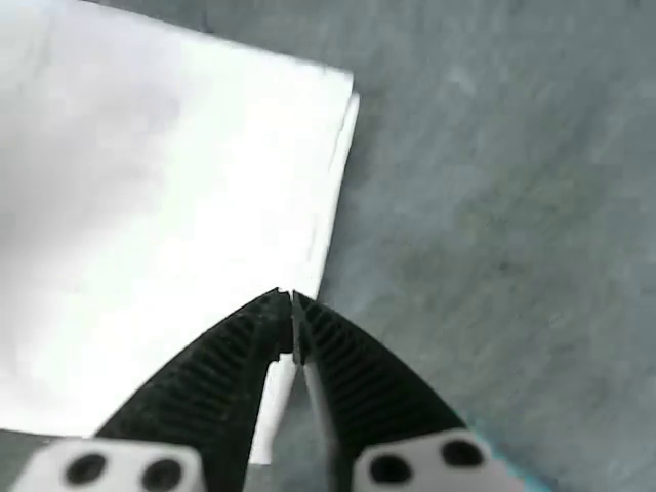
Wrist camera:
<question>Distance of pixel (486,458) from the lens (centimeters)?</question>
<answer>Depth: 7.6 cm.</answer>
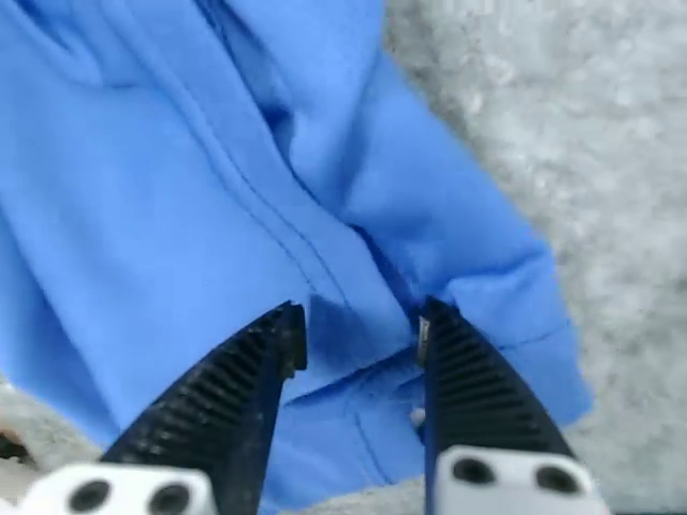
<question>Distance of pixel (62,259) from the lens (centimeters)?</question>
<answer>Depth: 13.7 cm.</answer>
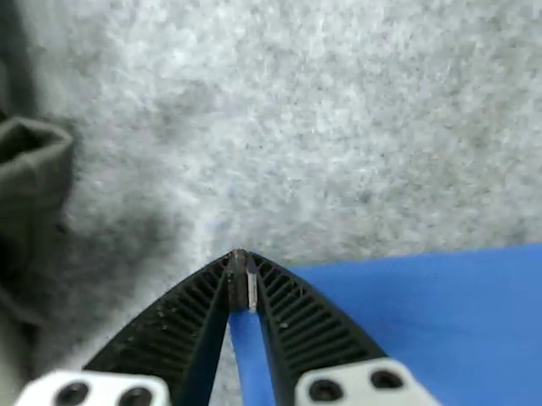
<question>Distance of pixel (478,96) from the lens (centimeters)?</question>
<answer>Depth: 11.1 cm.</answer>
